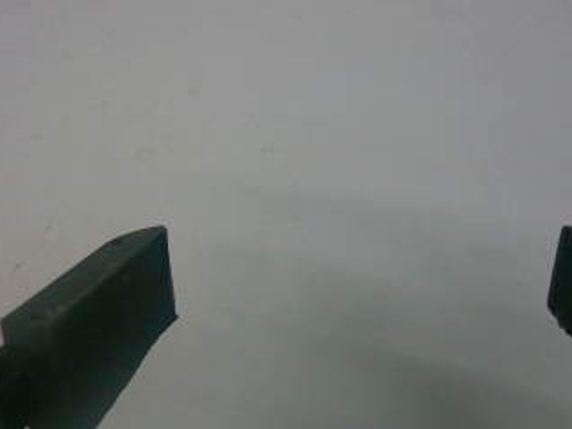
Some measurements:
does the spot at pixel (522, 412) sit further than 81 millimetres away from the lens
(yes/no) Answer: Yes
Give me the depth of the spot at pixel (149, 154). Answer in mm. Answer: Estimated at 194 millimetres.
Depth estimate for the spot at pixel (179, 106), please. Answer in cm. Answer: Around 20.9 centimetres.
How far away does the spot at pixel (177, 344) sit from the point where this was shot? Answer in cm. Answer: Depth: 14.4 centimetres.
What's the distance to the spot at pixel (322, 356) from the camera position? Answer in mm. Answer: 134 millimetres, roughly.
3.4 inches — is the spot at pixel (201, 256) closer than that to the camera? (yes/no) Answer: No
